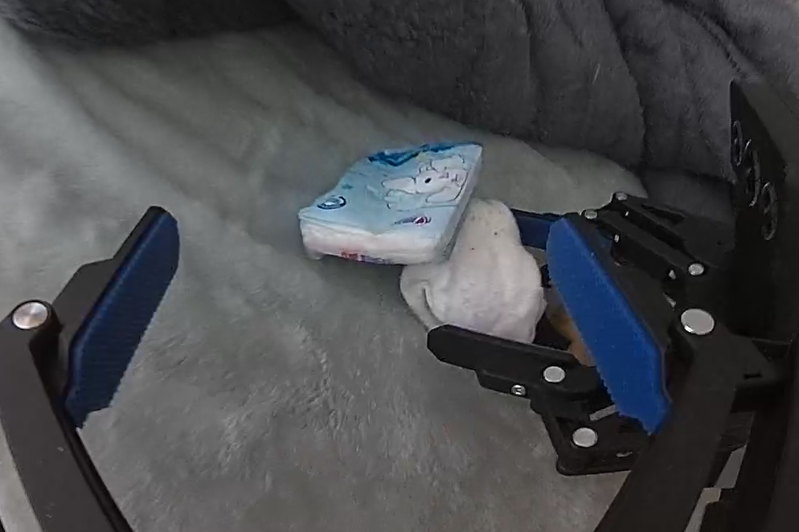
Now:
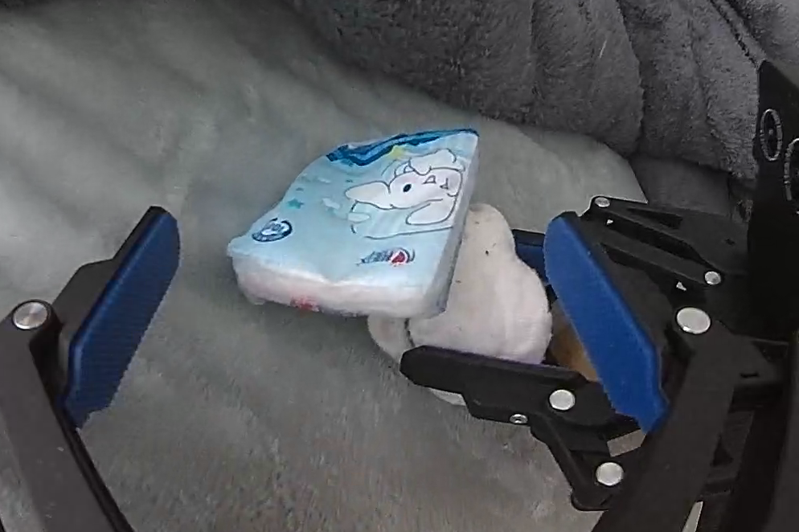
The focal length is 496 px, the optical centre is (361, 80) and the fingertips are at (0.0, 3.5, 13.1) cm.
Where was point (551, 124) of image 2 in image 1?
[556, 139]
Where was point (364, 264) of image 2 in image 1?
[396, 225]
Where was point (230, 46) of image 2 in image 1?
[289, 77]
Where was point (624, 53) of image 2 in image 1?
[619, 77]
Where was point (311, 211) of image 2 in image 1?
[358, 192]
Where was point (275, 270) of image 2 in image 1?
[333, 228]
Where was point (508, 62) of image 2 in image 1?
[510, 86]
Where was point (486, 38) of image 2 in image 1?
[488, 67]
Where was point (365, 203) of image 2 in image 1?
[396, 190]
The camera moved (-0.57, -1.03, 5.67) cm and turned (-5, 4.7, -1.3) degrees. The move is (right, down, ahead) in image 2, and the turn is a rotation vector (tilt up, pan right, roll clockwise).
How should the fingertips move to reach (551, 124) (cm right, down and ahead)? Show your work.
In image 1: (556, 139)
Lens distortion: too large to triangulate
Depth ≈ 28.7 cm
Right of the camera ≈ 11.6 cm
Down from the camera ≈ 2.7 cm
Offset = (right, down, depth) - fingertips = (11.6, 2.7, 28.7) - (0.0, 3.5, 13.1) = (11.6, -0.8, 15.6) cm
If I closed now, would that point be between the fingertips? no
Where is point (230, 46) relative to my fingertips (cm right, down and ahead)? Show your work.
In image 1: (289, 77)
Lens distortion: too large to triangulate
Depth ≈ 18.2 cm
Right of the camera = (x - centre x) * depth / focal length = (230 - 361) * 18.2 / 496 = -4.8 cm
Down from the camera = (y - centre y) * depth / focal length = (46 - 80) * 18.2 / 496 = -1.2 cm
Offset = (right, down, depth) - fingertips = (-4.8, -1.2, 18.2) - (0.0, 3.5, 13.1) = (-4.8, -4.7, 5.1) cm
If I closed now, would that point be between the fingertips? no
